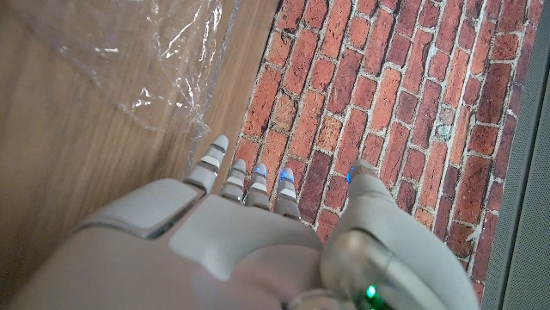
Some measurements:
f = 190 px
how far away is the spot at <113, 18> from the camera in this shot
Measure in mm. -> Approximately 108 mm
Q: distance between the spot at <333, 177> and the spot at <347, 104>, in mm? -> Approximately 200 mm
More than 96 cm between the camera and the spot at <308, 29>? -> No
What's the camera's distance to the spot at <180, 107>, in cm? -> Approximately 20.4 cm
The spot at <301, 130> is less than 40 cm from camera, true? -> No
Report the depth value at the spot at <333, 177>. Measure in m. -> Approximately 0.540 m
